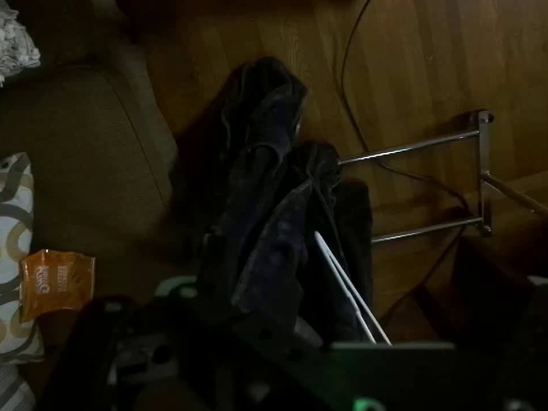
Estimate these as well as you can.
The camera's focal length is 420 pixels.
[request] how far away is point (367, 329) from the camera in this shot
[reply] Around 31.5 inches.
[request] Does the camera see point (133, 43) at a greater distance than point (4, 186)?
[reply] Yes.
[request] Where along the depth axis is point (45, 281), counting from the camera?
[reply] Around 31.9 inches.
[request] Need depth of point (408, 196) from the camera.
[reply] Around 51.4 inches.
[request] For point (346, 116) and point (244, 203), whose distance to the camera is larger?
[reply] Point (346, 116).
